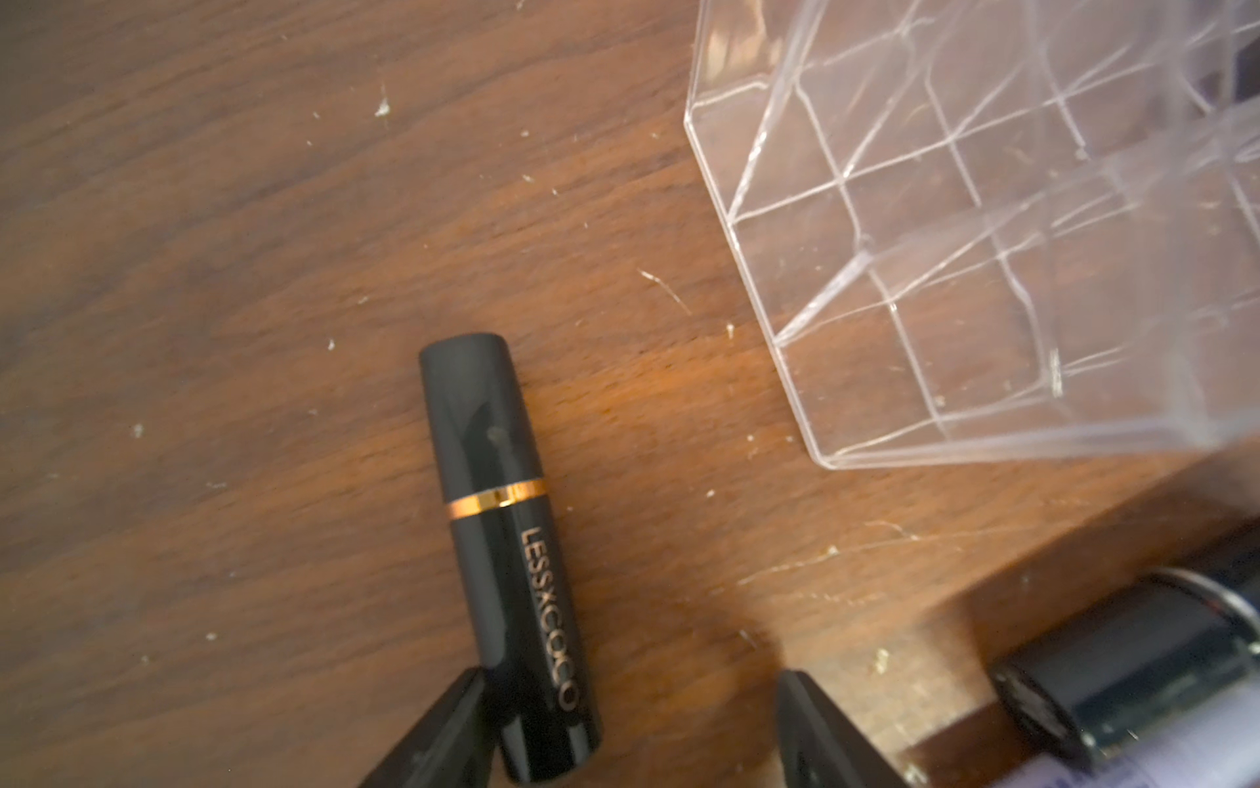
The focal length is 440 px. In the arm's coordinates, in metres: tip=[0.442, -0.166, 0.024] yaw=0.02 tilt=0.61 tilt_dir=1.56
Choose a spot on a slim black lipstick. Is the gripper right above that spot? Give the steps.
Slim black lipstick: pixel (540, 699)
Spot straight below the gripper: (631, 673)
Error right in the image ≈ -0.018 m
Error up in the image ≈ 0.001 m
Image right, in the arm's axes = (cos(yaw), sin(yaw)) = (cos(0.02), sin(0.02)) = (1.000, 0.020)
Image up, in the arm's axes = (-sin(yaw), cos(yaw)) = (-0.020, 1.000)
Move = error right × image right + error up × image up = -0.018 × (1.000, 0.020) + 0.001 × (-0.020, 1.000) = (-0.018, 0.001) m
Goal = tip + move = (0.442, -0.166) + (-0.018, 0.001) = (0.424, -0.165) m
Length of the move = √((-0.018)² + 0.001²) = 0.018 m
Lined up (within 0.02 m)? 0.018 < 0.02, so yes
